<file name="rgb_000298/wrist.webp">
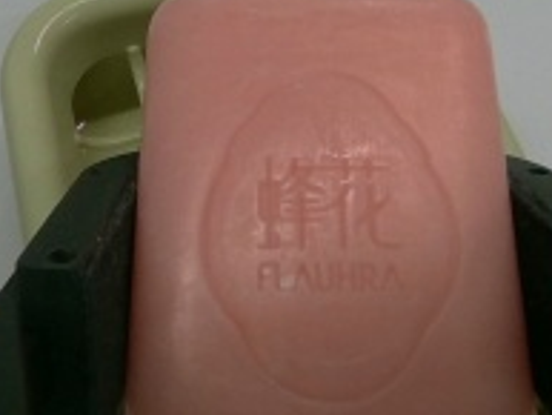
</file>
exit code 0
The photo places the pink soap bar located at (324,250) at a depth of 6.8 centimetres.
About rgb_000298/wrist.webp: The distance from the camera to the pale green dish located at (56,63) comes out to 11.2 centimetres.
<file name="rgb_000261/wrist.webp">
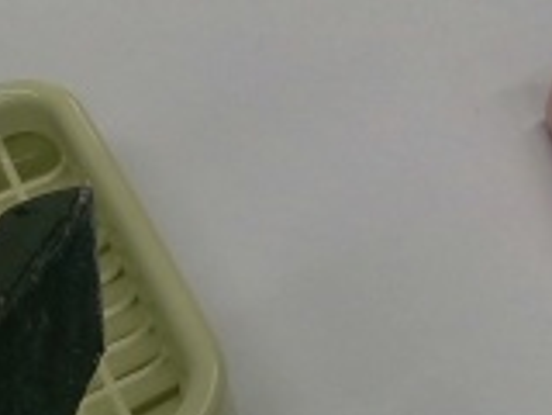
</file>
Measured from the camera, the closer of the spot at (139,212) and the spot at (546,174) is the spot at (139,212).
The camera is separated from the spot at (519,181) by 23.8 centimetres.
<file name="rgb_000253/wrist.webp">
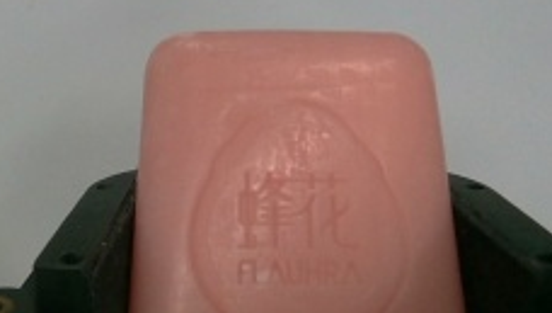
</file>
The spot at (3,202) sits 16.0 centimetres from the camera.
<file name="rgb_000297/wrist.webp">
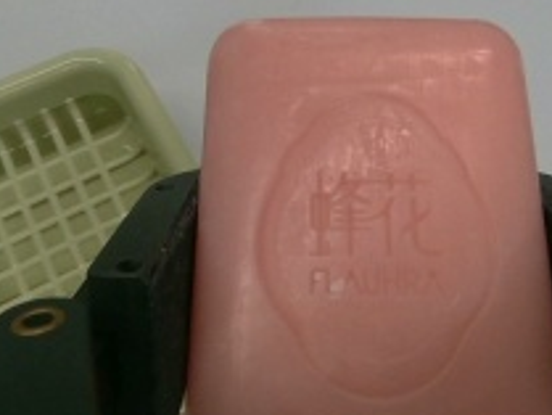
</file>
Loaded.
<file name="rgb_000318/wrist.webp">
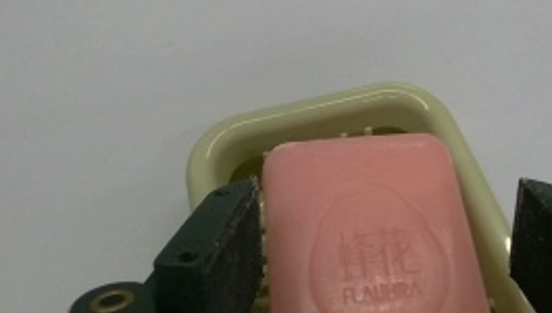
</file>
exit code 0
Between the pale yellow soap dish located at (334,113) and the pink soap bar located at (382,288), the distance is 7.4 centimetres.
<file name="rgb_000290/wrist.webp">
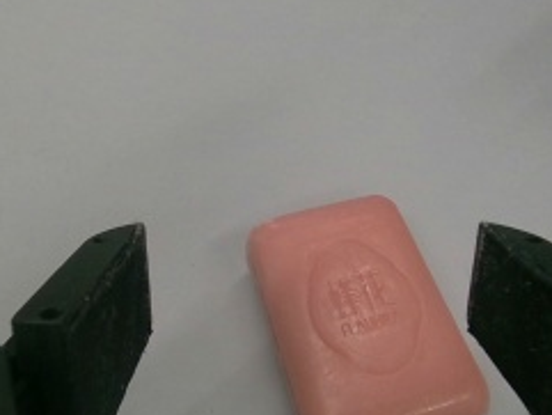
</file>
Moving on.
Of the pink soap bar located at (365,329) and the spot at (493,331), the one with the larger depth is the pink soap bar located at (365,329).
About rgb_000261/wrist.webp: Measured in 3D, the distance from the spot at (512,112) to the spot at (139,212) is 13.7 centimetres.
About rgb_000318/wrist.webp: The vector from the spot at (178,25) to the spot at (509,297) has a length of 17.1 centimetres.
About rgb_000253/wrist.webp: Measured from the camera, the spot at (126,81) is 18.2 centimetres away.
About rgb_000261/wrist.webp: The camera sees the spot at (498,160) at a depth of 24.2 centimetres.
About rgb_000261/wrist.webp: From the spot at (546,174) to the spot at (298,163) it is 8.0 centimetres.
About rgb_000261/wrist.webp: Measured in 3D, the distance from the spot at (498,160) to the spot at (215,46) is 10.7 centimetres.
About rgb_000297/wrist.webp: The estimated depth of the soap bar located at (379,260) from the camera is 6.8 centimetres.
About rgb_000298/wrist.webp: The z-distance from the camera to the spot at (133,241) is 7.7 centimetres.
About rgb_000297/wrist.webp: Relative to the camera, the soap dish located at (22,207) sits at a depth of 18.1 centimetres.
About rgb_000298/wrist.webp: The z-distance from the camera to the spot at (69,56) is 11.4 centimetres.
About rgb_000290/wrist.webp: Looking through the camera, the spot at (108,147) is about 20.9 centimetres away.
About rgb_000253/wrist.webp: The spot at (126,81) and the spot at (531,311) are 15.1 centimetres apart.
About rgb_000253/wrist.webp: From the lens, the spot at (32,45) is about 18.6 centimetres away.
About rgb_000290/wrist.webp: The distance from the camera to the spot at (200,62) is 24.0 centimetres.
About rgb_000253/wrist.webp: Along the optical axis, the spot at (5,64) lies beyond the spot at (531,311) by 11.6 centimetres.
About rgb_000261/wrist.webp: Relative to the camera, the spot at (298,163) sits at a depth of 24.0 centimetres.
